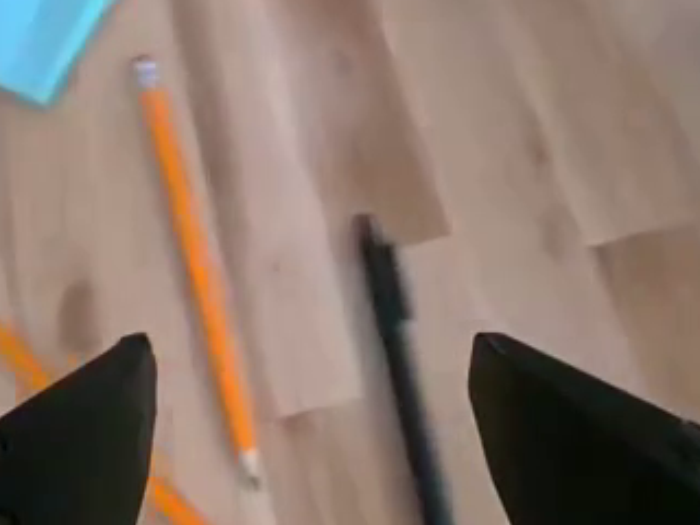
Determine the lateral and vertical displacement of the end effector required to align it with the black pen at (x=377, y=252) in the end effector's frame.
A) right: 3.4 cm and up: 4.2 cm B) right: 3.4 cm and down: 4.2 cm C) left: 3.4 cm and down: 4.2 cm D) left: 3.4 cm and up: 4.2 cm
B) right: 3.4 cm and down: 4.2 cm

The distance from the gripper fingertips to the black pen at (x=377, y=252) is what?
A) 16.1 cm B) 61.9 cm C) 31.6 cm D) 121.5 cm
A) 16.1 cm

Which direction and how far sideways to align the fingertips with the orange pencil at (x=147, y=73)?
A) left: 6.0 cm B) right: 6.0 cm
A) left: 6.0 cm

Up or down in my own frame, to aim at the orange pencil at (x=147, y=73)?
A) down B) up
B) up

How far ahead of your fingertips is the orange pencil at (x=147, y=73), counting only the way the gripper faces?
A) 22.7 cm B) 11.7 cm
A) 22.7 cm

